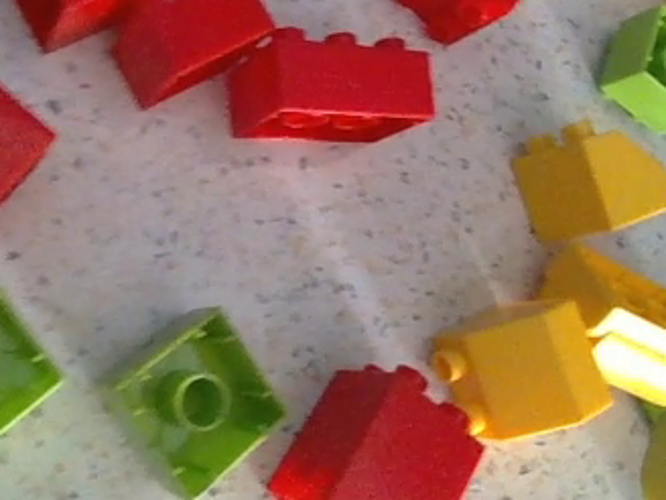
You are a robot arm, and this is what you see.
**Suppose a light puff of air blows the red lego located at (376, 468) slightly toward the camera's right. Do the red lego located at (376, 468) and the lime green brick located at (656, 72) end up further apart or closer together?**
closer together

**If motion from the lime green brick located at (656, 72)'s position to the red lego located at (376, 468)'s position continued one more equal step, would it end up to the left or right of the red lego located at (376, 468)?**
left

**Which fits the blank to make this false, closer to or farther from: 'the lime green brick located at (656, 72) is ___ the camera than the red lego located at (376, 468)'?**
closer to

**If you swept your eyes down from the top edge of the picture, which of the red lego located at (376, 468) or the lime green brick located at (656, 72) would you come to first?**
the lime green brick

